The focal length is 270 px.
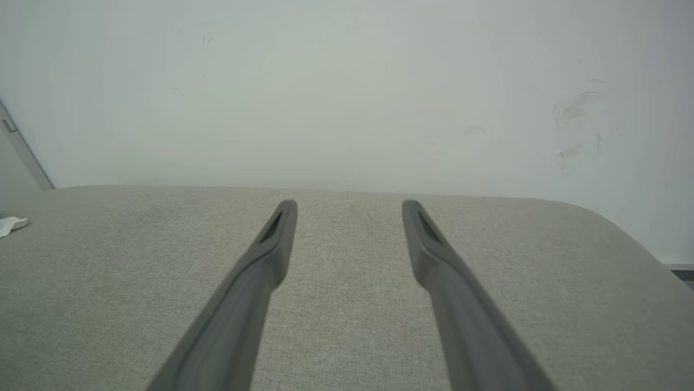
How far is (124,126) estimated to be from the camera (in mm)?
644

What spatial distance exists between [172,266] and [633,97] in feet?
2.729

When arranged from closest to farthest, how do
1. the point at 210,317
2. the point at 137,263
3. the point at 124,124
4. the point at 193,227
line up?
the point at 210,317
the point at 137,263
the point at 193,227
the point at 124,124

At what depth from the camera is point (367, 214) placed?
1.274 ft

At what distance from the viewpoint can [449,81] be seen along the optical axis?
0.513 meters

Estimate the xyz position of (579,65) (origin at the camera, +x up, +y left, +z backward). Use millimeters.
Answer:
(236, -438, -472)

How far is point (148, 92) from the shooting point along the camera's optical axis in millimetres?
594

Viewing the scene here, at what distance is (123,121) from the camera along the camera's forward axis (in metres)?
0.637

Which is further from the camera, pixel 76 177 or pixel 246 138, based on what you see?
pixel 76 177

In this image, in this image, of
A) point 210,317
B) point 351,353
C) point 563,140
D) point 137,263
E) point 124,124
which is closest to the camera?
point 210,317

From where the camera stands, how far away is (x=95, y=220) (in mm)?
394

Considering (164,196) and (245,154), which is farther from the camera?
(245,154)

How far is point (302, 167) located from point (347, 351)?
0.477 metres

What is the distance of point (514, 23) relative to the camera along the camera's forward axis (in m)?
0.455

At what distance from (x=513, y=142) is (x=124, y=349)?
26.98 inches

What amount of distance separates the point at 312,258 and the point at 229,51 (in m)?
0.473

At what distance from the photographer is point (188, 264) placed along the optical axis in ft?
0.991

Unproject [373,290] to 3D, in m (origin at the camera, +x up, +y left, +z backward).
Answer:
(-0.098, -0.028, -0.264)

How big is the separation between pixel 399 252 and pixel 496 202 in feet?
0.727

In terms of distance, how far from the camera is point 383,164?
61.0 cm

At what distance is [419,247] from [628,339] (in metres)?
0.290

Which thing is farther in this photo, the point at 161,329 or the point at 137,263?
the point at 137,263

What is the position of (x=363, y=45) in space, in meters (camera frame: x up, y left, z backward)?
(0.279, -0.034, -0.501)
